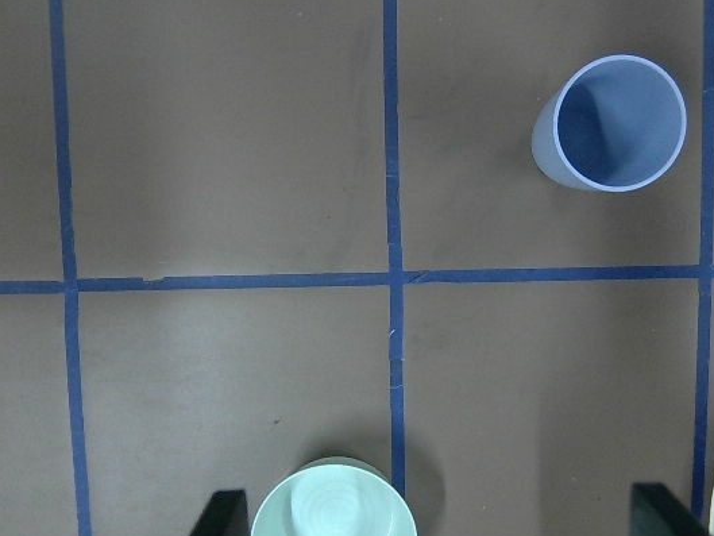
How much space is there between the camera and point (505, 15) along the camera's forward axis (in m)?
0.453

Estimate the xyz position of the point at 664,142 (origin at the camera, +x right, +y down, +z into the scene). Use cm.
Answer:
(18.6, -7.6, 37.1)

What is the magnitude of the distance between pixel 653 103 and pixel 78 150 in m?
0.397

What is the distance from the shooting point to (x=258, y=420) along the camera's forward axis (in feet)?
1.585

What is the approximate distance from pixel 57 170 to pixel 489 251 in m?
0.324

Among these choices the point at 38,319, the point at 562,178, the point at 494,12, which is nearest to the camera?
the point at 562,178

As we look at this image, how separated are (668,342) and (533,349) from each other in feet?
0.340

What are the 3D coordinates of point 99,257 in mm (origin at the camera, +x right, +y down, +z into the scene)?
(-191, -8, 477)

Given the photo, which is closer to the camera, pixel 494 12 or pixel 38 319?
pixel 494 12

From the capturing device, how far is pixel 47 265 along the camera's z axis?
479mm

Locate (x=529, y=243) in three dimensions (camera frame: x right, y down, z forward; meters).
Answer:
(0.130, -0.018, 0.466)

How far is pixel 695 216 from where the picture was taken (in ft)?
1.509

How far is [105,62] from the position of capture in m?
0.465

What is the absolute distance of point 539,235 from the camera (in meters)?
0.465

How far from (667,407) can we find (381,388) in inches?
8.71

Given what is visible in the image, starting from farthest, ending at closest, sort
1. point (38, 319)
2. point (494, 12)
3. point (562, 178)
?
1. point (38, 319)
2. point (494, 12)
3. point (562, 178)

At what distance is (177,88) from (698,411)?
462mm

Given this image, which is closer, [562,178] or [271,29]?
[562,178]

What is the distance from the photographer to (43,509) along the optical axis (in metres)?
0.494

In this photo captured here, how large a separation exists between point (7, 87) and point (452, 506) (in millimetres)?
457

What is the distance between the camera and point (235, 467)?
0.487m

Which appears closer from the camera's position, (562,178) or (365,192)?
(562,178)

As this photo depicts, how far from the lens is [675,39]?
45.0 centimetres
